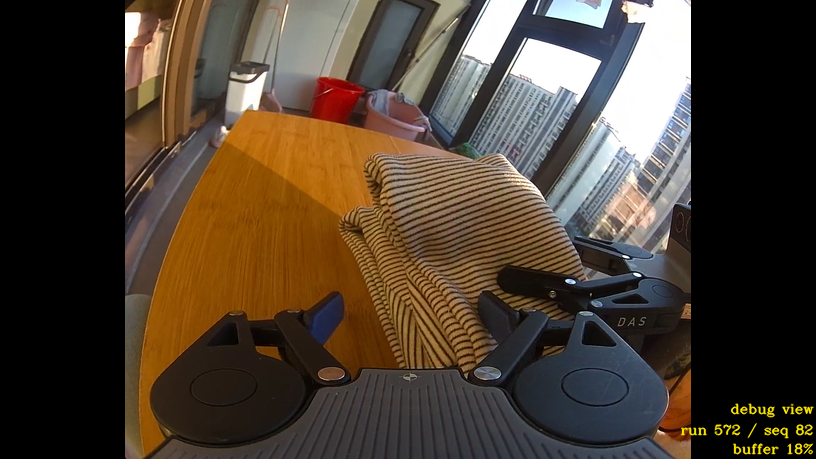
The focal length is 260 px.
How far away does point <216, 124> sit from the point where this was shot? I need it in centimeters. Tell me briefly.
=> The depth is 113.8 cm.
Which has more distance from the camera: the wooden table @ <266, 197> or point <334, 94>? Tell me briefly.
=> point <334, 94>
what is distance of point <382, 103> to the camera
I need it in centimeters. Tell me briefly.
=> The depth is 168.7 cm.
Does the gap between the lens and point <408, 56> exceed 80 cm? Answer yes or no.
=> Yes.
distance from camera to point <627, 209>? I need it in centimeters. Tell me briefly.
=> 70.3 cm, roughly.
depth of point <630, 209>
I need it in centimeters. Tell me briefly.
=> I'd say 69.5 cm.
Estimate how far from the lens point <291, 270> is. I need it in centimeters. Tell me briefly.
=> About 17.8 cm.
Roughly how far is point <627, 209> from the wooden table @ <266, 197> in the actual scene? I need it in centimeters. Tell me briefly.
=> Straight line: 104.7 cm.
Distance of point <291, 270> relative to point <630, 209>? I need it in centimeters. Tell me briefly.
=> ~103.2 cm
